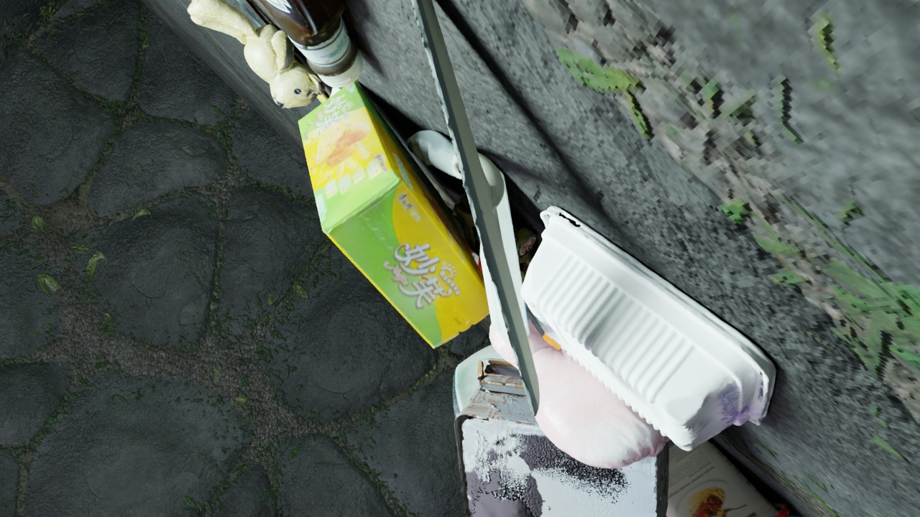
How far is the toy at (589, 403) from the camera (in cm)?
51.8
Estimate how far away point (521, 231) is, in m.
0.571
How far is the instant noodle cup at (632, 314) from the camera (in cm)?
43.6
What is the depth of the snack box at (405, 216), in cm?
57.9
